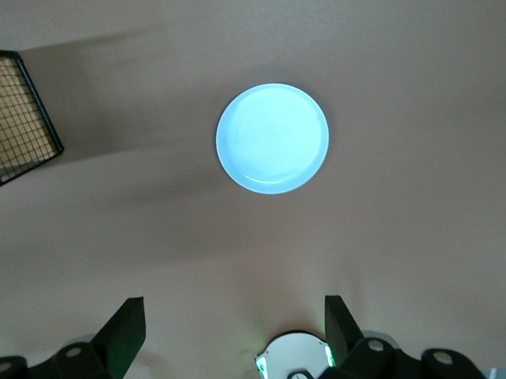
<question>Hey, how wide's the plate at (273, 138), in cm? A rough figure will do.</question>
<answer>19 cm</answer>
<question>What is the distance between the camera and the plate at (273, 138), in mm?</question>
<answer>519 mm</answer>
